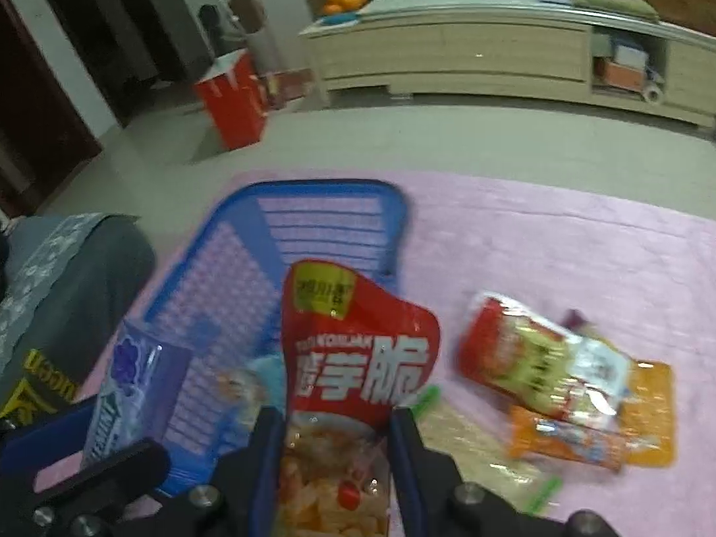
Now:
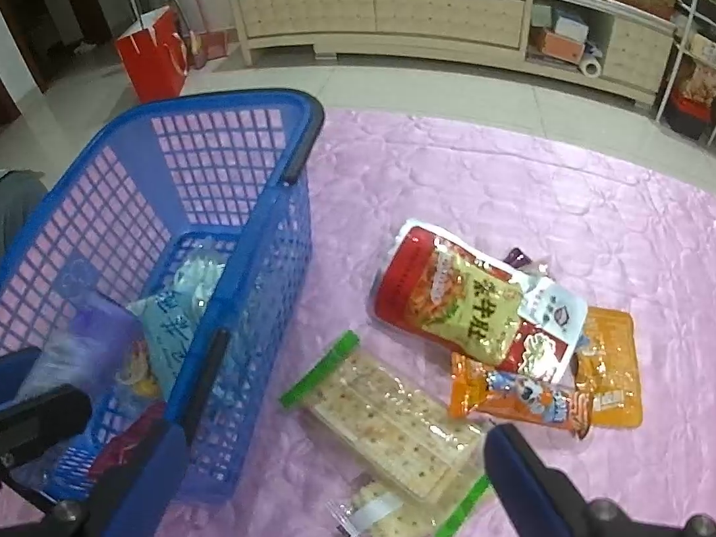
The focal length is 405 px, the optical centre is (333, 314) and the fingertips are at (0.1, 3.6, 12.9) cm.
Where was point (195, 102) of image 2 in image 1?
[297, 188]
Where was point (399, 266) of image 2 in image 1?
[474, 331]
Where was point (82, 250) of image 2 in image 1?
[205, 310]
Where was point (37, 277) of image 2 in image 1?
[169, 334]
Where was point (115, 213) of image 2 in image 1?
[232, 278]
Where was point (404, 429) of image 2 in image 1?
[473, 466]
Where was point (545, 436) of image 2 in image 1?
[588, 472]
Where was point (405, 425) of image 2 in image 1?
[474, 462]
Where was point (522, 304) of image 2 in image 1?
[572, 363]
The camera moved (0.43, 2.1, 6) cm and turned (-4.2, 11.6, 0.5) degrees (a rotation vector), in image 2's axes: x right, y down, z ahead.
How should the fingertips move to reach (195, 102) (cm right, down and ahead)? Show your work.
In image 1: (297, 188)
Lens distortion: too large to triangulate
Depth ≈ 24.1 cm
Right of the camera ≈ -9.6 cm
Down from the camera ≈ -14.7 cm
From the fingertips = (right, down, depth) - fingertips = (-9.6, -14.7, 24.1) - (0.1, 3.6, 12.9) = (-9.7, -18.3, 11.2) cm
If I closed now, would that point be between the fingertips? no
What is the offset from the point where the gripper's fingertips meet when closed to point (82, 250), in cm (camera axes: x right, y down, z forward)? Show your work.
In image 1: (205, 310)
Lens distortion: too large to triangulate
Depth ≈ 24.7 cm
Right of the camera ≈ -18.1 cm
Down from the camera ≈ -4.6 cm
From the fingertips = (right, down, depth) - fingertips = (-18.1, -4.6, 24.7) - (0.1, 3.6, 12.9) = (-18.2, -8.2, 11.8) cm
If I closed now, would that point be between the fingertips? no
